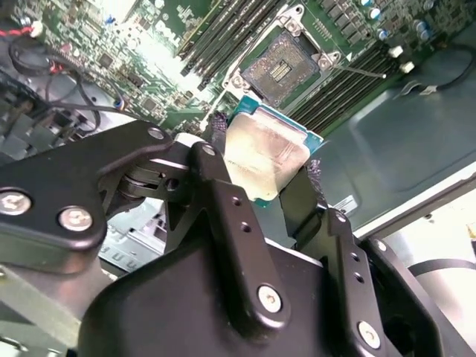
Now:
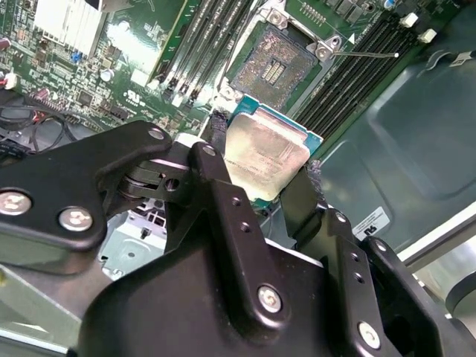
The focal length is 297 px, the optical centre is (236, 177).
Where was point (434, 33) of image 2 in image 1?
[413, 65]
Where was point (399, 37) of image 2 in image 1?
[385, 63]
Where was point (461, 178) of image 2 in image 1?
[415, 178]
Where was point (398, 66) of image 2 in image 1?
[380, 87]
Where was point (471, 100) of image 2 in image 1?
[431, 123]
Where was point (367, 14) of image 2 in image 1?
[365, 39]
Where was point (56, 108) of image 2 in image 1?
[75, 64]
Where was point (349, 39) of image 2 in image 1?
[347, 57]
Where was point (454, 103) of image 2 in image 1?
[418, 123]
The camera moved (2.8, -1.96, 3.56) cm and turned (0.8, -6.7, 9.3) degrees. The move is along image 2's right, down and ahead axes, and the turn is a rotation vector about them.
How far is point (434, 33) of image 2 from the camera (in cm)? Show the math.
In image 1: (413, 65)
Lens distortion: small
Corrected for the turn = (413, 65) rotated by (-0.8, 6.7, -9.3) degrees = (440, 29)
Shift in x = 440 − 434 = 6 px, too small to triangulate
Depth ≈ 21.4 cm
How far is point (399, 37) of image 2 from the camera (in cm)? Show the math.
In image 1: (385, 63)
Lens distortion: small
Corrected for the turn = (385, 63) rotated by (-0.8, 6.7, -9.3) degrees = (408, 34)
Shift in x = 408 − 399 = 9 px, too small to triangulate
Depth ≈ 22.8 cm
